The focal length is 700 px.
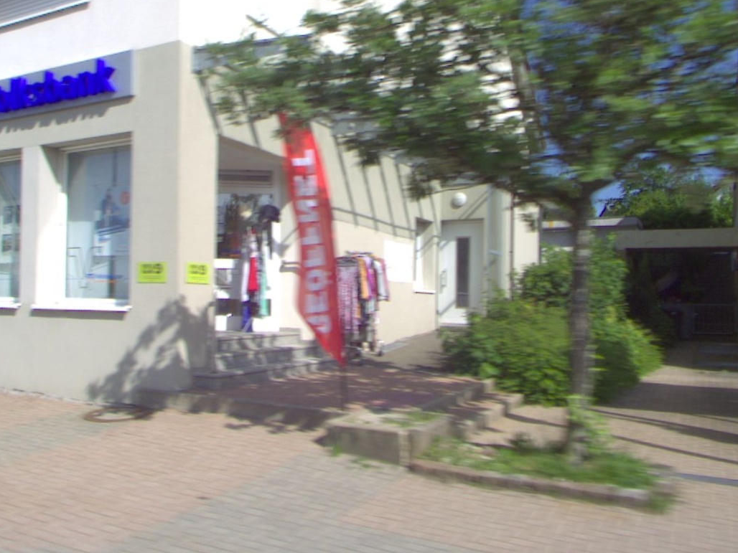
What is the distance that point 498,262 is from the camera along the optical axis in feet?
49.0

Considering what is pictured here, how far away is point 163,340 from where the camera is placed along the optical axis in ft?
24.6

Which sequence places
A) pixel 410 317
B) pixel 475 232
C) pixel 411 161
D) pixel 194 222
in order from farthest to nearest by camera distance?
pixel 475 232, pixel 410 317, pixel 194 222, pixel 411 161

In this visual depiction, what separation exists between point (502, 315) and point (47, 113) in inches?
269

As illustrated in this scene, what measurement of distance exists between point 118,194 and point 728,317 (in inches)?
882

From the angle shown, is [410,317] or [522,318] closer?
[522,318]

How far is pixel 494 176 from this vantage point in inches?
204

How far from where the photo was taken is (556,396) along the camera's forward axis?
947cm

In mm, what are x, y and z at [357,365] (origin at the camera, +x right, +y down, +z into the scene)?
(-192, 1280, 10561)

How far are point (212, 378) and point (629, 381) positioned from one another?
6825 mm

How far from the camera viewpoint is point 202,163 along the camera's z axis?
7.86 m

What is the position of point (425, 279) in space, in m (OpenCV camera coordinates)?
(1.13, 0.06, 15.15)

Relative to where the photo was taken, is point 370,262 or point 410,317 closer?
point 370,262

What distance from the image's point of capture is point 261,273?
9904mm

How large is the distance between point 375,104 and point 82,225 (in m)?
5.71

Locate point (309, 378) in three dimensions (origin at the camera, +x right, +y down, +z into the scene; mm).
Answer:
(-782, 1253, 8953)

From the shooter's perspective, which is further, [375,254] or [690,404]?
[375,254]

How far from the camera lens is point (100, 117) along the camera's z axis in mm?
7982

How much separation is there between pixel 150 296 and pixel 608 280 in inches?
360

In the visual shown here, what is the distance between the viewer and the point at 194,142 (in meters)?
7.69

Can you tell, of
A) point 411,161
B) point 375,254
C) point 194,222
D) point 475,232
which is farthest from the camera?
point 475,232

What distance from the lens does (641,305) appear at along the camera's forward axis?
18.8 m

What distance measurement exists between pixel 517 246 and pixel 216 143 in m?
9.14
